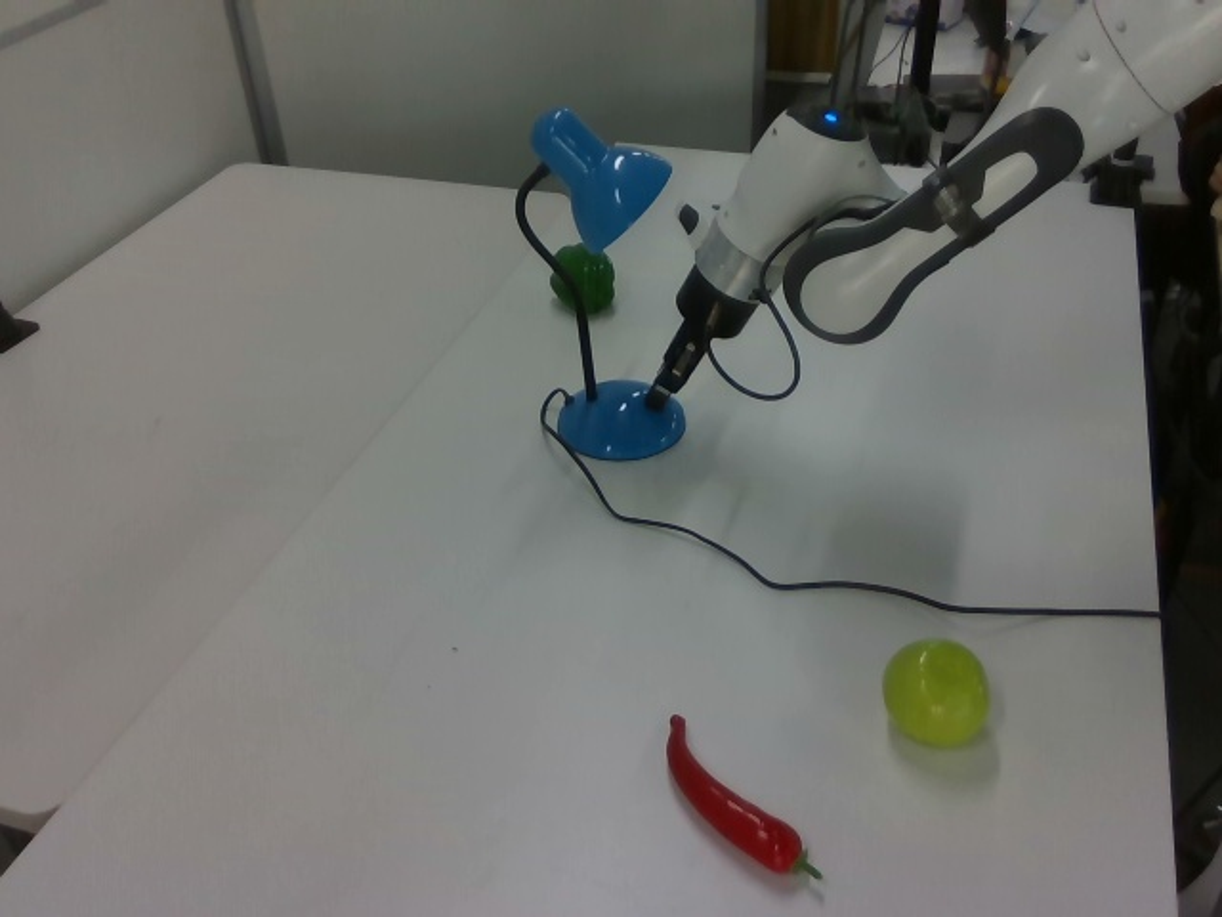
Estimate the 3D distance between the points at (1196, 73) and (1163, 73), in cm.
2.3
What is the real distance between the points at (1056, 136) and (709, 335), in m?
0.37
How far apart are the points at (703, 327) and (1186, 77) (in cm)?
45.5
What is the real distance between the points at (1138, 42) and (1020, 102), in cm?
8.7
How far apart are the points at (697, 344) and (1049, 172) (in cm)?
37.1
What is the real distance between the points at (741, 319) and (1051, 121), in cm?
34.7
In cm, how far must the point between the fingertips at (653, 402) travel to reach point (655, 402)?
1.7
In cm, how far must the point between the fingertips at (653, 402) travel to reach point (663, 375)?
9.6
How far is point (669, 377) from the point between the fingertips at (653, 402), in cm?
9.8
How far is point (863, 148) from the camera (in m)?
1.00
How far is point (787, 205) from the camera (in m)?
1.02
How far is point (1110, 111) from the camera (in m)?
0.87
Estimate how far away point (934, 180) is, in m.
0.91
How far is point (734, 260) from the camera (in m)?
1.06
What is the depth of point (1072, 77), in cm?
86.5
